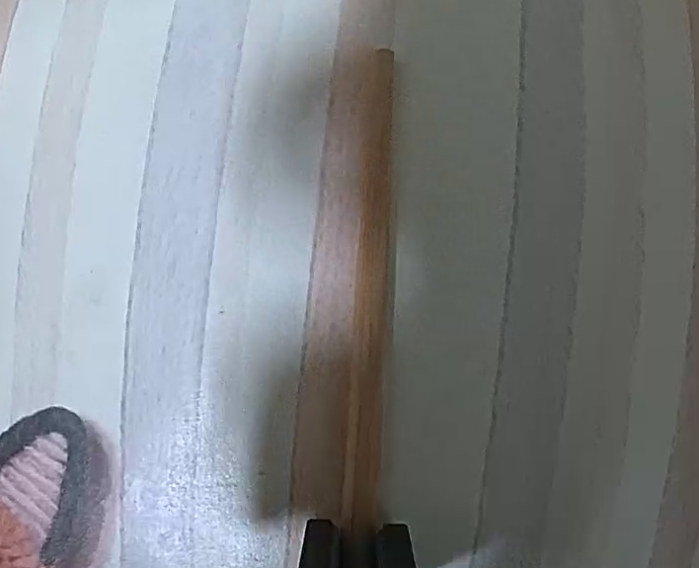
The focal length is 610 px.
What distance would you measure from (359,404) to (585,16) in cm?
9.5

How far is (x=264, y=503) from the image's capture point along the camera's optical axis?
0.114 metres

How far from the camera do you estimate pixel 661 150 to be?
0.370 feet

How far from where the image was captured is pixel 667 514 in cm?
10.9

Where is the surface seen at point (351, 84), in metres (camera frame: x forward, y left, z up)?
(0.116, 0.000, 0.040)

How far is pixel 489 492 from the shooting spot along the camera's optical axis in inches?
4.39

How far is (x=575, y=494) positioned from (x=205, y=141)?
0.334 ft

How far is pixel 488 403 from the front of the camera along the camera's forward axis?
0.112m

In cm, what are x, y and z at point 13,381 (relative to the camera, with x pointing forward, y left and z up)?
(11.5, 7.2, -1.9)

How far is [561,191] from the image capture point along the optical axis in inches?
4.46

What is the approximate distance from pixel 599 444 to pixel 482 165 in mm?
59

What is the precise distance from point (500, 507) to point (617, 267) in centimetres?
5.3

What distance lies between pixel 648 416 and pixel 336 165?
0.080 meters

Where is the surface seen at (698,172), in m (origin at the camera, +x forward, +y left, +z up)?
(0.112, -0.073, 0.026)

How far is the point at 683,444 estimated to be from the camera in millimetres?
110

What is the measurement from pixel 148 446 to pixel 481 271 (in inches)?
2.92

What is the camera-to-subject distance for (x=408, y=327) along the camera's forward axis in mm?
113

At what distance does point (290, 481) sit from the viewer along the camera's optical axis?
114 mm
